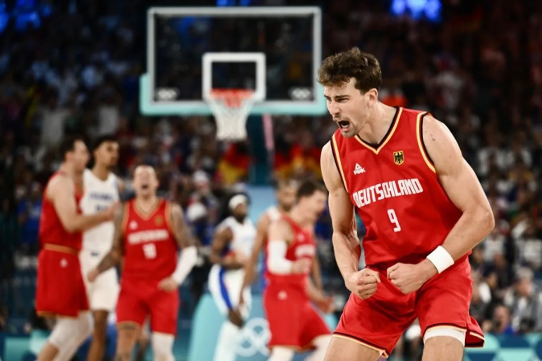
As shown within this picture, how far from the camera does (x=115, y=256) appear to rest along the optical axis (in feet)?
53.5

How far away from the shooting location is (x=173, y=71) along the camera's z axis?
24672 mm

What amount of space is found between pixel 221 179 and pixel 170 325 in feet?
44.5

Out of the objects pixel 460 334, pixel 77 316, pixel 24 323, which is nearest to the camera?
pixel 460 334

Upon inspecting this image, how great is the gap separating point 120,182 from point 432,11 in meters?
26.0

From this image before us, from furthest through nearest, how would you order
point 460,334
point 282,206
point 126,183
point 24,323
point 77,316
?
point 126,183
point 24,323
point 282,206
point 77,316
point 460,334

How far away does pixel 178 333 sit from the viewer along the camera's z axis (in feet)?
77.4

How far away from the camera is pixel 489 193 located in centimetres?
3027

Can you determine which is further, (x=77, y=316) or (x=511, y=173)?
(x=511, y=173)

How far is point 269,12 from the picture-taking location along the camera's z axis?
965 inches

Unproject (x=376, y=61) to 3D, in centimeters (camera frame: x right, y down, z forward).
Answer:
(57, -64, 932)

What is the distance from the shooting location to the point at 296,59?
2459 cm

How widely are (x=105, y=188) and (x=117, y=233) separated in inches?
29.0

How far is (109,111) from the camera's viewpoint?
3281 cm

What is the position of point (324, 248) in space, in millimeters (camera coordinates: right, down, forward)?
(821, 1052, 26703)

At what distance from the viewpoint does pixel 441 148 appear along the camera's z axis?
29.3 feet

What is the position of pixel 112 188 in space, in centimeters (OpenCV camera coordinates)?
(-158, 8, 1716)

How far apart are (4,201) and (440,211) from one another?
17.4m

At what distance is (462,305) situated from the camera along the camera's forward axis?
355 inches

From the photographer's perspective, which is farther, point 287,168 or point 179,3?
point 287,168

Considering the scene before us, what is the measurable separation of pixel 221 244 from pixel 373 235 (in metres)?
12.2

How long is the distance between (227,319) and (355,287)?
1198cm

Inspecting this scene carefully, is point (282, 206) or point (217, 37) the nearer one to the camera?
point (282, 206)
